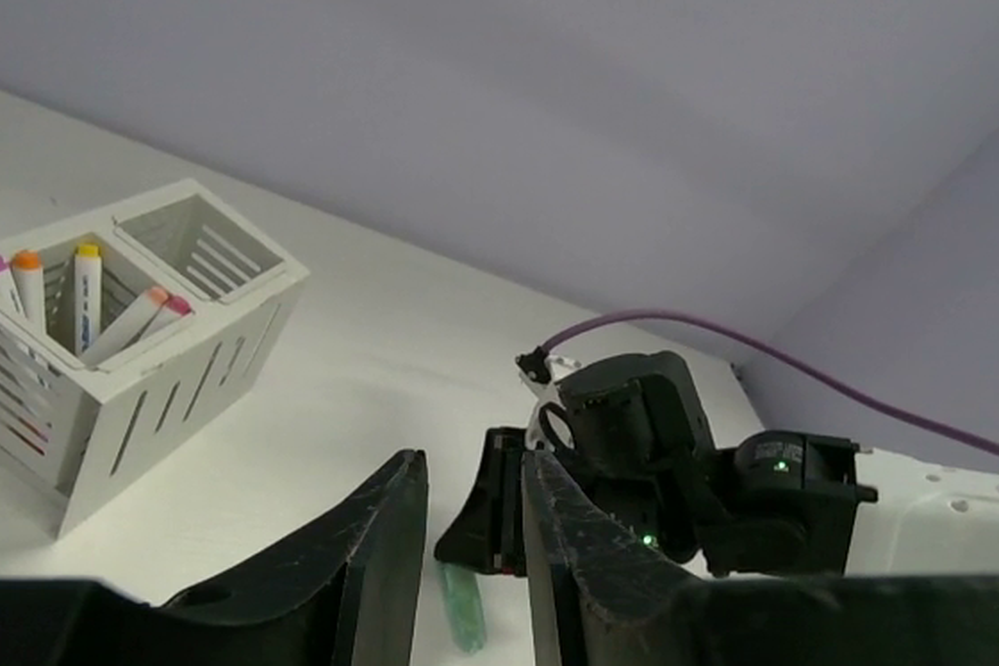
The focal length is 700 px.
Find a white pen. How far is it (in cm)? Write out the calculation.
Location: (88, 259)
Endpoints: (88, 243), (88, 347)
Apparent span = 347 - 243 = 104 px
Actual span ≈ 6.0 cm
Depth = focal length × actual span / apparent span = 700 × 6.0 / 104 = 40.4 cm
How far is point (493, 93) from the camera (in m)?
0.744
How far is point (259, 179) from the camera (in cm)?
75.3
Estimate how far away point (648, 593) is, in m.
0.073
